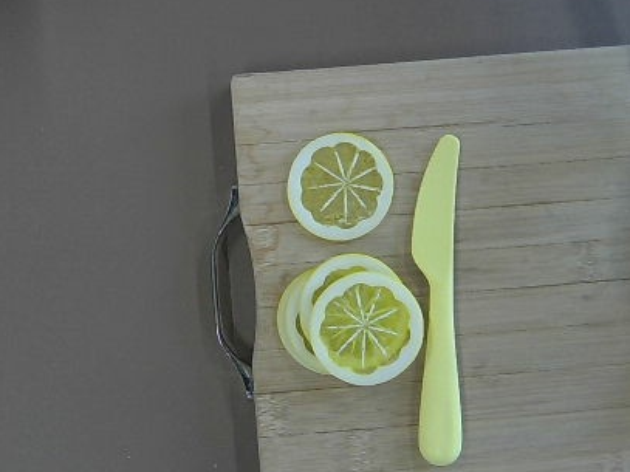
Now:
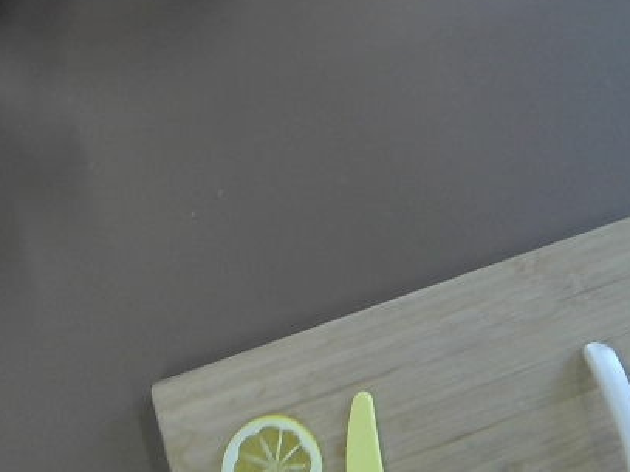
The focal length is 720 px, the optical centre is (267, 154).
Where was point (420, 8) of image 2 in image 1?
out of view
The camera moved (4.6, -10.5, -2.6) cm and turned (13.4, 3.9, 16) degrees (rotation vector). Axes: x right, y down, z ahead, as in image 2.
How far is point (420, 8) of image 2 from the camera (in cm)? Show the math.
Match in image 1: out of view, so can't triangulate
Depth ~ 49.9 cm
